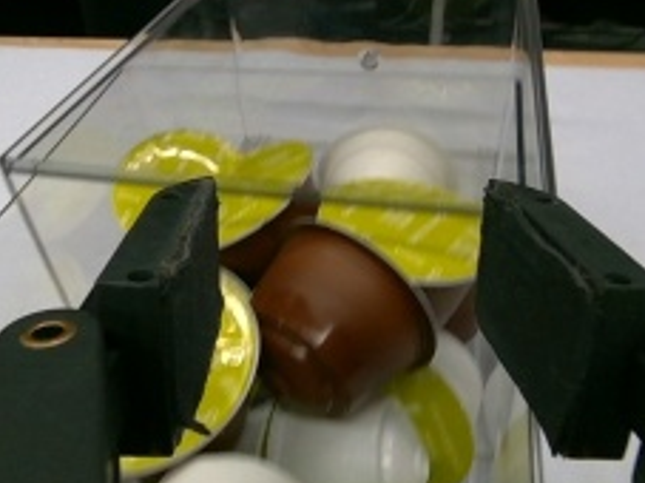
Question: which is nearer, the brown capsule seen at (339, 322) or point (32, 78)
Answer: the brown capsule seen at (339, 322)

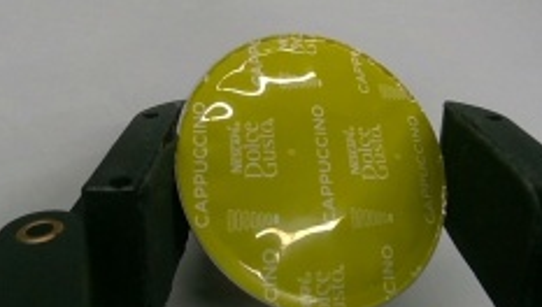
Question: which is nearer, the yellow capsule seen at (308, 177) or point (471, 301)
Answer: the yellow capsule seen at (308, 177)

